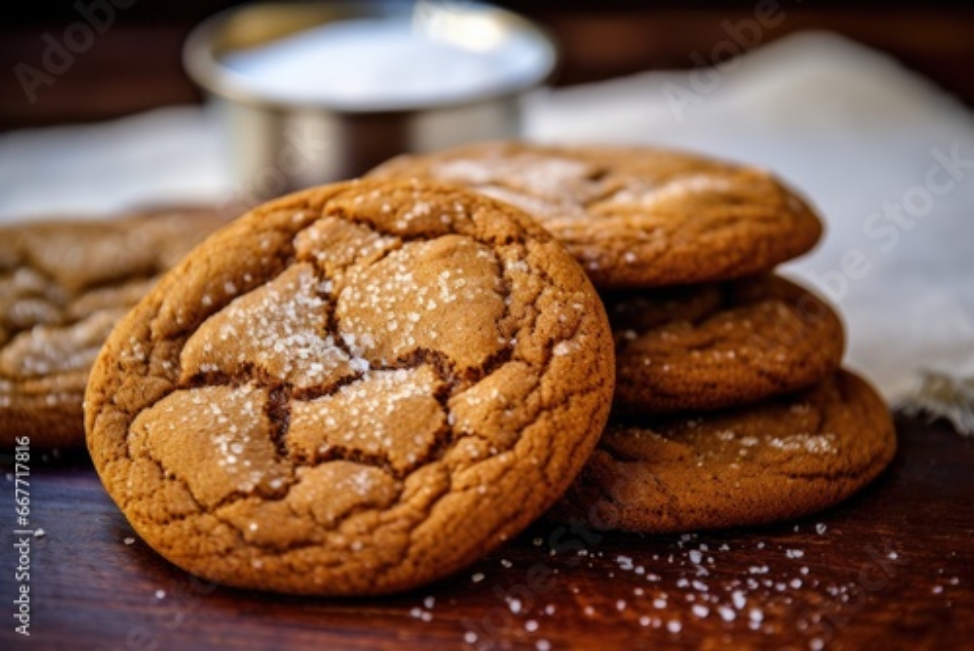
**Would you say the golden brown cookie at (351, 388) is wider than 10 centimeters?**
Nope.

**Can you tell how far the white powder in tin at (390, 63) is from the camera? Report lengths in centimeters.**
39.7 centimeters.

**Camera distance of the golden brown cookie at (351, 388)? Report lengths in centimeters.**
26.5 centimeters.

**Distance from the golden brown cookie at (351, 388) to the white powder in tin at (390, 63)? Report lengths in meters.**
0.148 meters.

